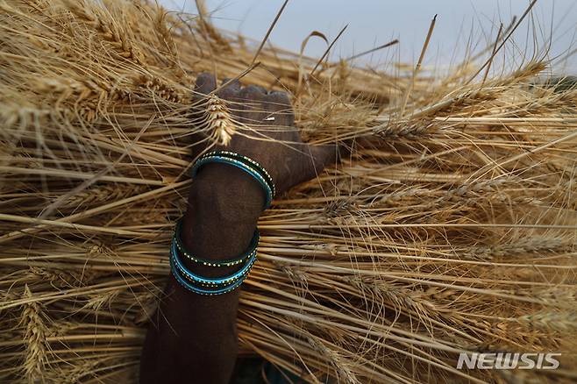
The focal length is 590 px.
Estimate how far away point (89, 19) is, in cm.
45.3
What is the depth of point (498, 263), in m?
0.469
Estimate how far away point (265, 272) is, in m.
0.522
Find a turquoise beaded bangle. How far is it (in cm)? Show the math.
Pixel: (210, 280)
Edges: (173, 264), (247, 273)
Apparent span = √((247 − 173)² + (273 − 264)²) = 75 px
Actual span ≈ 6.0 cm
Distance = focal length × actual span / apparent span = 590 × 6.0 / 75 = 47.2 cm
